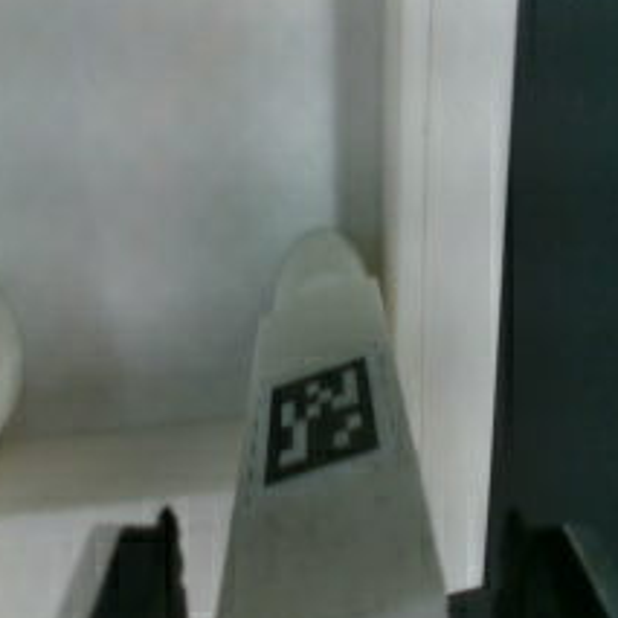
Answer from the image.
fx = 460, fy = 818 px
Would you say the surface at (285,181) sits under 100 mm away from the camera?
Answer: No.
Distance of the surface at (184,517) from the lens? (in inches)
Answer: Somewhere near 5.2 in.
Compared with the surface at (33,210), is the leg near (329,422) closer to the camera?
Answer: Yes.
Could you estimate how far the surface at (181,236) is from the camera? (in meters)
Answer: I'd estimate 0.143 m.
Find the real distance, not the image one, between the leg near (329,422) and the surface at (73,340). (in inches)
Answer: They're about 3.9 in apart.
